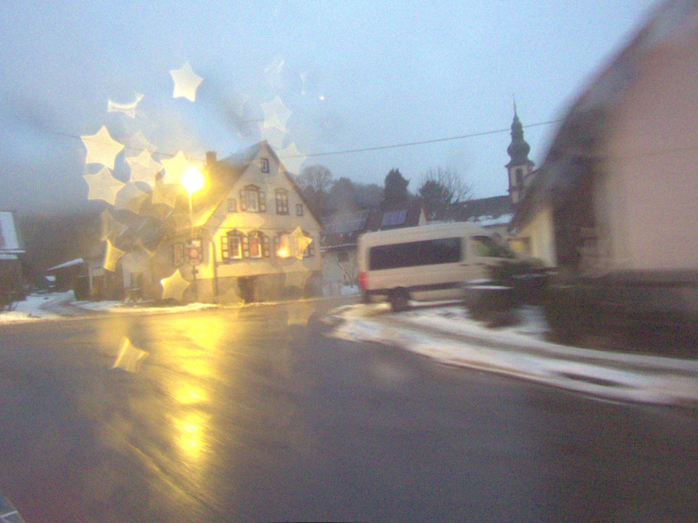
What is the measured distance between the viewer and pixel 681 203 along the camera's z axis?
6.80 metres

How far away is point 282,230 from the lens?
1087 inches

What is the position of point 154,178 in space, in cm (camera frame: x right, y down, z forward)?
(-1566, -647, 3401)

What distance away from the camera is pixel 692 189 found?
676cm

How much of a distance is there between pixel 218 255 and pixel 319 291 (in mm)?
8304

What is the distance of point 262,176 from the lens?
87.8ft

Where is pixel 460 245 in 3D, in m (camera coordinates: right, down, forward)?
(3.39, -0.49, 13.64)

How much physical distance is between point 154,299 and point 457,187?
45323 mm

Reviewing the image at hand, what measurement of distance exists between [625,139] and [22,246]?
6302cm

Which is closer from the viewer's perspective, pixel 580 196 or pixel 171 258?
pixel 580 196

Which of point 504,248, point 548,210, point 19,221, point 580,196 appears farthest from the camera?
point 19,221

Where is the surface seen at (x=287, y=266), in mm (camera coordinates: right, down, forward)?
(-4009, 299, 27713)

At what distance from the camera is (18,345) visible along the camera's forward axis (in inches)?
361

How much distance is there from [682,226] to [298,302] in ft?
74.8

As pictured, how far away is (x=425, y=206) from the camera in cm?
5624

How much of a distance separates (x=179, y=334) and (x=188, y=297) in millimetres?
15213

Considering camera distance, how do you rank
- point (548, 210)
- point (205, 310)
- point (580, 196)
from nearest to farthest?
point (580, 196), point (548, 210), point (205, 310)

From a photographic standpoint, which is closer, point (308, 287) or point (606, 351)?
point (606, 351)

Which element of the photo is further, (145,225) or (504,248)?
(145,225)

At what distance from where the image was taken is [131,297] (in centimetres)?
2716

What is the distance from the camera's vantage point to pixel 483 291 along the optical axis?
983 cm

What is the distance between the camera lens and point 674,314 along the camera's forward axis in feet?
21.8

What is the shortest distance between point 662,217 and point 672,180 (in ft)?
1.78
